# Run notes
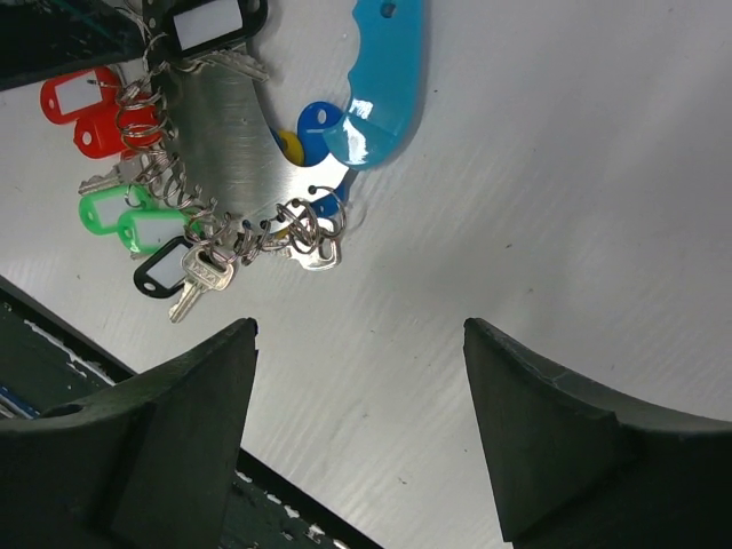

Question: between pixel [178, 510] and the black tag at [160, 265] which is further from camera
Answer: the black tag at [160, 265]

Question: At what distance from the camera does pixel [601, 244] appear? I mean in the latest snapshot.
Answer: 171 mm

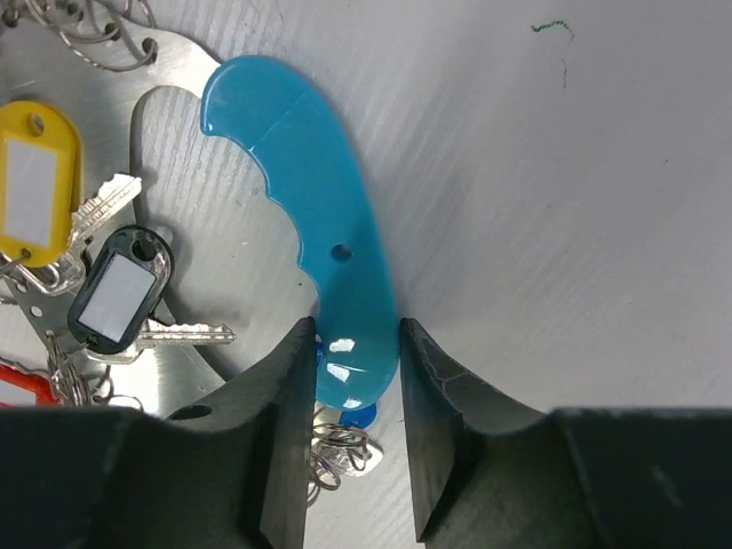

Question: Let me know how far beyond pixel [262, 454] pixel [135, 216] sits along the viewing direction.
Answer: 77 mm

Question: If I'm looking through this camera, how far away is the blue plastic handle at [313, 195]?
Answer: 126 mm

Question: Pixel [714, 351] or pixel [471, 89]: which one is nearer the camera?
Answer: pixel [471, 89]

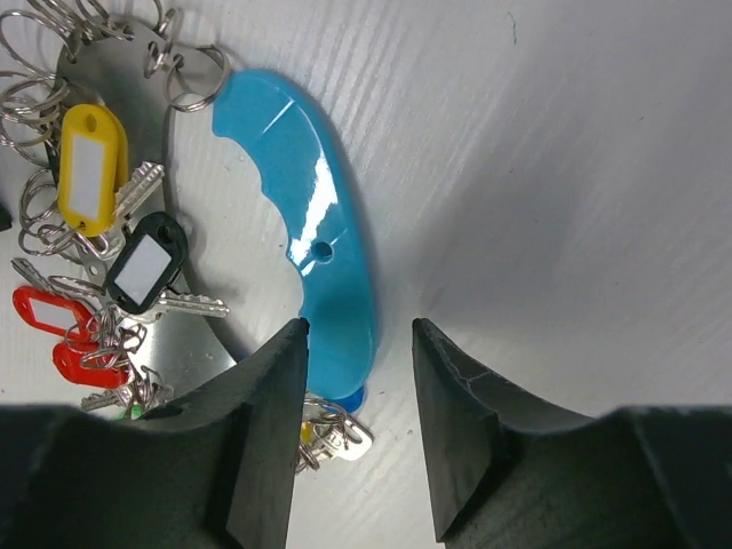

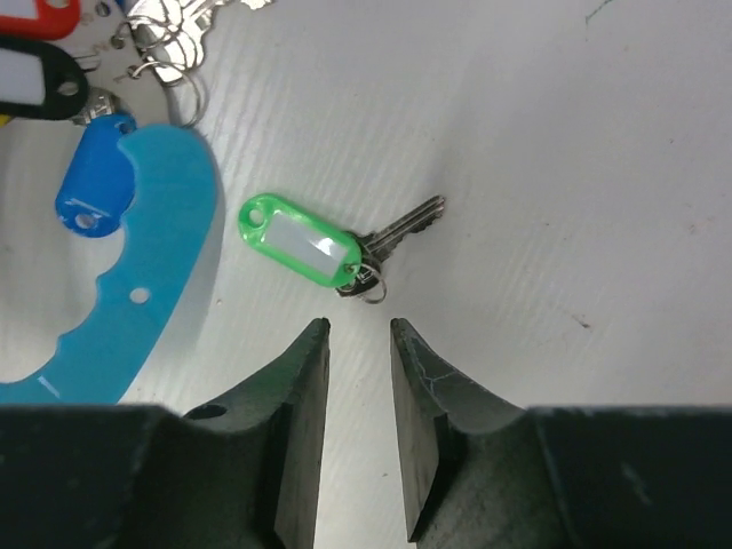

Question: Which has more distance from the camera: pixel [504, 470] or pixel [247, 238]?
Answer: pixel [247, 238]

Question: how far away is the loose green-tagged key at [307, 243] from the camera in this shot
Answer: 167 mm

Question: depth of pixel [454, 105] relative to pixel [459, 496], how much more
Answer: 91 mm

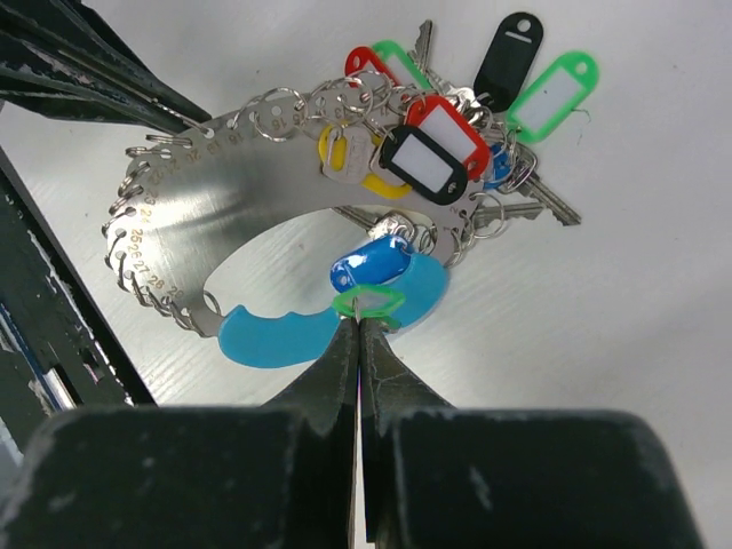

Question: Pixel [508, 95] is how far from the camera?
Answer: 214 mm

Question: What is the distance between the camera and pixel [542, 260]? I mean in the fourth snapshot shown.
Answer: 166 mm

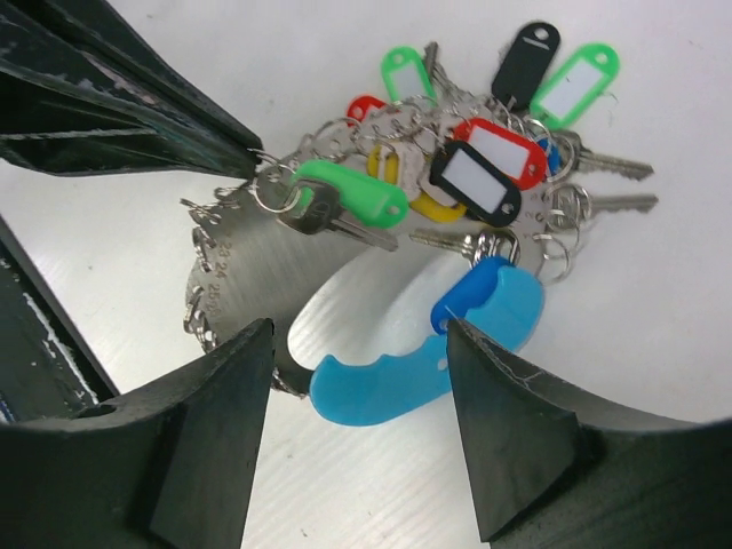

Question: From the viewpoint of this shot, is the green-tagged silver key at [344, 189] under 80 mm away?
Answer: no

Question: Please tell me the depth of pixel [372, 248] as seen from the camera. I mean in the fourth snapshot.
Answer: 166 mm

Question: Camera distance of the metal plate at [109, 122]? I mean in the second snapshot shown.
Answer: 124 mm

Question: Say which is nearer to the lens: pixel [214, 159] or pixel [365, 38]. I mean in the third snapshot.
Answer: pixel [365, 38]

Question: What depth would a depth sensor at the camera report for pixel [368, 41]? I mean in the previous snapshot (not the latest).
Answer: 237 mm

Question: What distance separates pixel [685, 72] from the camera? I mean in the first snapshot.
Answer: 150 mm

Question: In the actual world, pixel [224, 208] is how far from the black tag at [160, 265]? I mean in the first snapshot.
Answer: 51 mm

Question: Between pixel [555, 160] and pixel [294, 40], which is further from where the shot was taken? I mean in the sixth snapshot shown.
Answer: pixel [294, 40]

